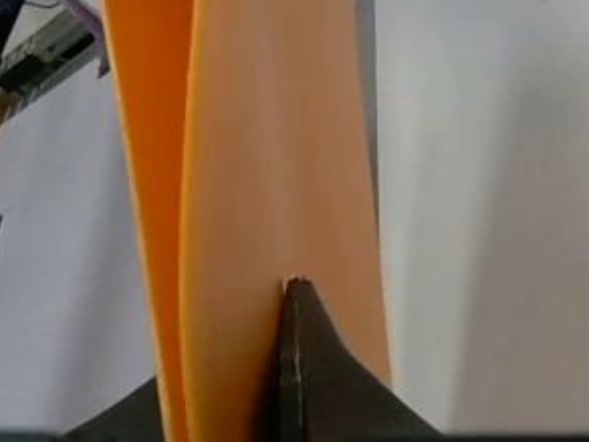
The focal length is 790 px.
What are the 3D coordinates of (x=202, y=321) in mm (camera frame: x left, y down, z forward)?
(10, 11, 85)

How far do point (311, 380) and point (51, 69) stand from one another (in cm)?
111.4

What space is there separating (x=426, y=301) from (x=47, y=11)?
0.894 meters

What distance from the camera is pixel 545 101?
467mm

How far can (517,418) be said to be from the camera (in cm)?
37.5

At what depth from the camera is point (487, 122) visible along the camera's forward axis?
19.33 inches

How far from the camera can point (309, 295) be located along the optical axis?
5.13 inches

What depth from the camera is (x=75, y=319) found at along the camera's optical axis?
27.87 inches

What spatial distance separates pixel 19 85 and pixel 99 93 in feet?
0.898

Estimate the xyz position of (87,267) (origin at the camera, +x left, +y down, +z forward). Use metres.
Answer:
(0.193, 0.043, 0.744)

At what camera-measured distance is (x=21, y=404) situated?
0.694m

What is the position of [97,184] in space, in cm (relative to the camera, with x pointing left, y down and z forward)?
(20.4, -3.8, 82.7)

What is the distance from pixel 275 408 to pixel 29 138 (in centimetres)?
101.8

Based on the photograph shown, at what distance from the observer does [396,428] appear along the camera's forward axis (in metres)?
0.080

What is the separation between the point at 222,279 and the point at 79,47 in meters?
1.069

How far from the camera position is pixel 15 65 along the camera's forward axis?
113.4 centimetres

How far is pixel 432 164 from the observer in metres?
0.504
